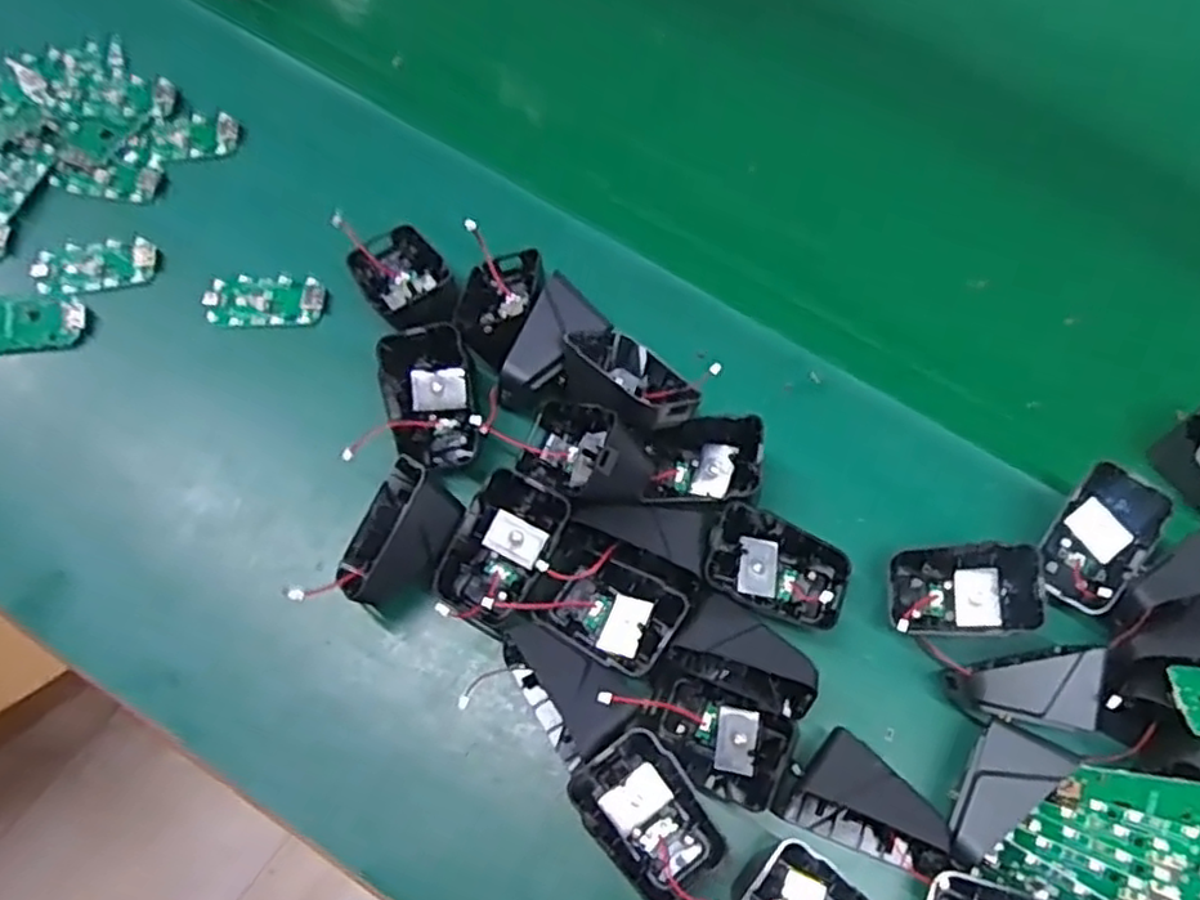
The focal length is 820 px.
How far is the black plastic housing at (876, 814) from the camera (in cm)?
35.8
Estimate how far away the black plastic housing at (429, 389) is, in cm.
40.8
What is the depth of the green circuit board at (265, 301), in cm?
45.4
